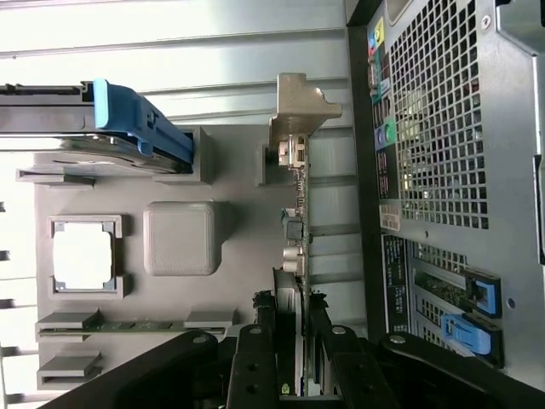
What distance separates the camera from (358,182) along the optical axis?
258 millimetres

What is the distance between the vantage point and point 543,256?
0.357ft

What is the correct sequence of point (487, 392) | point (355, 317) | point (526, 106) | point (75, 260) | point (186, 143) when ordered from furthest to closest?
1. point (355, 317)
2. point (75, 260)
3. point (186, 143)
4. point (526, 106)
5. point (487, 392)

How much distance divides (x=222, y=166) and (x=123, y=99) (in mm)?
155

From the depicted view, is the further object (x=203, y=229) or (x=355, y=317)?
(x=355, y=317)

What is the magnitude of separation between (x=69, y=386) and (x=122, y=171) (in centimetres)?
16.6

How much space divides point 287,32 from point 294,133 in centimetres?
16.7

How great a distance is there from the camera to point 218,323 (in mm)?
247

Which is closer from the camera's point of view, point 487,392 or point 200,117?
point 487,392

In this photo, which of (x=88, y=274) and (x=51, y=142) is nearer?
(x=51, y=142)

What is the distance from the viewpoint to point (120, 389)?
77 millimetres

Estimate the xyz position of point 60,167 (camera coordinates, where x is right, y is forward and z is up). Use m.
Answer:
(-0.117, 0.184, 0.023)

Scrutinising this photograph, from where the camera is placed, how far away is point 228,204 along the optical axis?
0.269m

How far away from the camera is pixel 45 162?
159 millimetres

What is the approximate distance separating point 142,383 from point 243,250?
0.623 ft

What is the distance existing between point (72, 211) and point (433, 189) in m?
0.261

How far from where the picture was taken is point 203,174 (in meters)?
0.238

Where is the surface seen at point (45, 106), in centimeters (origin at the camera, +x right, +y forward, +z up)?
(-8.0, 11.8, 3.6)

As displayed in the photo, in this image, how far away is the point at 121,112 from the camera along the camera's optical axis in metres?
0.114

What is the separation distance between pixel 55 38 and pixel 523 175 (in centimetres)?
33.1

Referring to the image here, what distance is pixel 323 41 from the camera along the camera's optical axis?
27.0cm

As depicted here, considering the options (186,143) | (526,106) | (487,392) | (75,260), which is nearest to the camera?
(487,392)

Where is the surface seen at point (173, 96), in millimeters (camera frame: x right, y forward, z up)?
(-80, 272, 91)
